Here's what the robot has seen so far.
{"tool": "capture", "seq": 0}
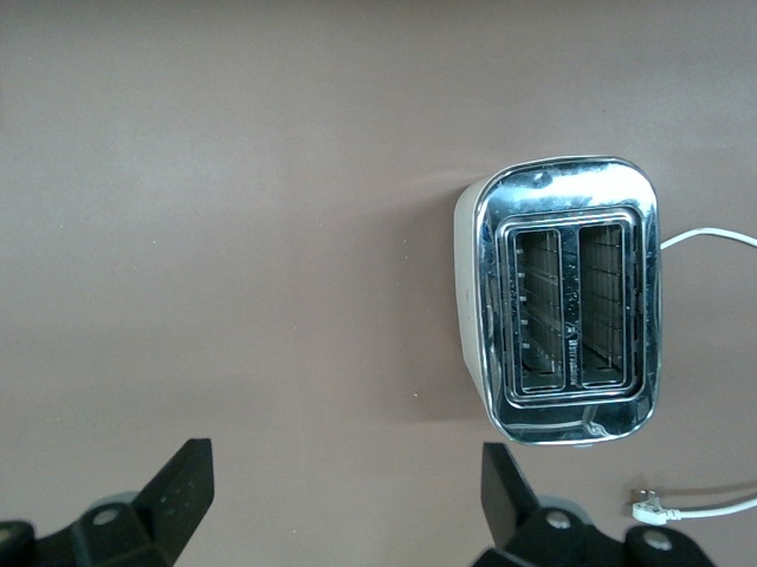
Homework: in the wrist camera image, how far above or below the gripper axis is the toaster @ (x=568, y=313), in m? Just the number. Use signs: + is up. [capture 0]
0.009

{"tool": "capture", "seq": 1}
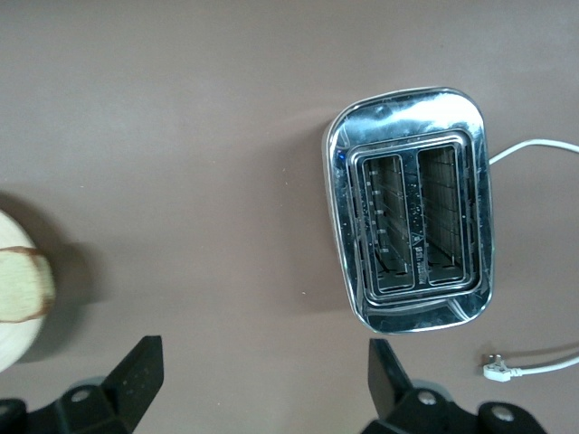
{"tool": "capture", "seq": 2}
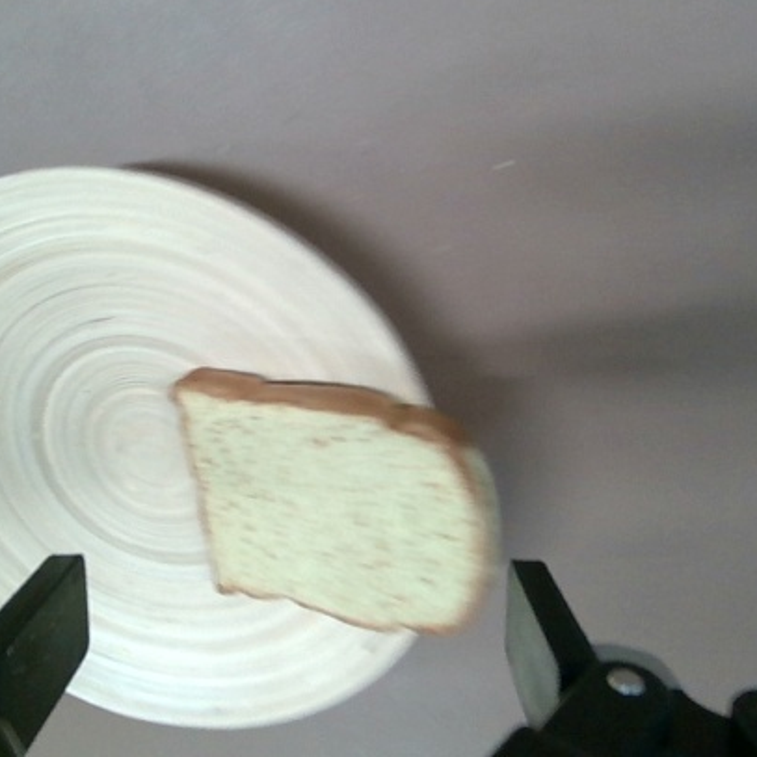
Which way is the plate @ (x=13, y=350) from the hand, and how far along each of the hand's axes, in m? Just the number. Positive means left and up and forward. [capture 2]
(0.154, 0.019, 0.196)

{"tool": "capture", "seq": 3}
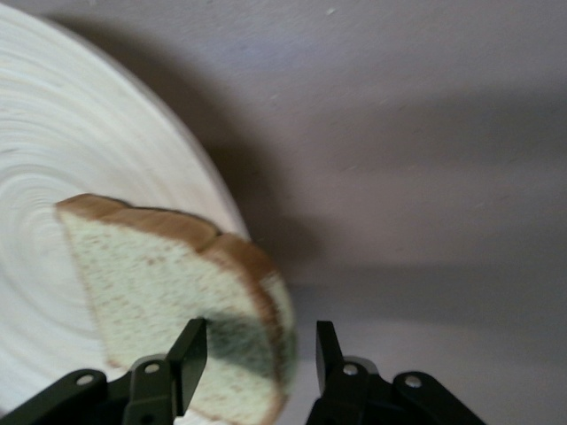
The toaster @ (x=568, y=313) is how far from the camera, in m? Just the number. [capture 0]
0.388

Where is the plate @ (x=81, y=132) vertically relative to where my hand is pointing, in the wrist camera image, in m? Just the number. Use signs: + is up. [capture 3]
0.100

